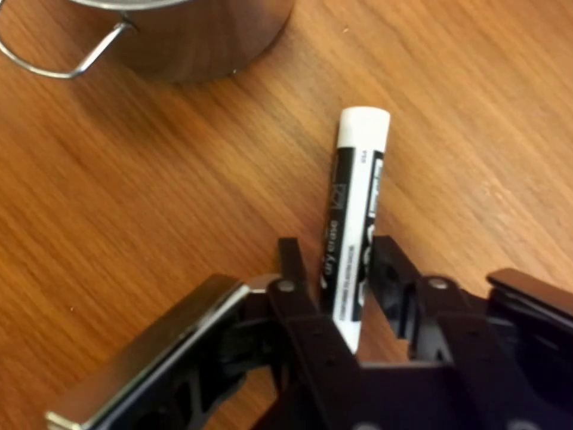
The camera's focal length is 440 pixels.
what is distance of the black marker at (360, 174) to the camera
16.9 centimeters

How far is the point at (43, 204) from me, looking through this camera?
18.0 centimeters

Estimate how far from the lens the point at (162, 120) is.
18.3 centimeters

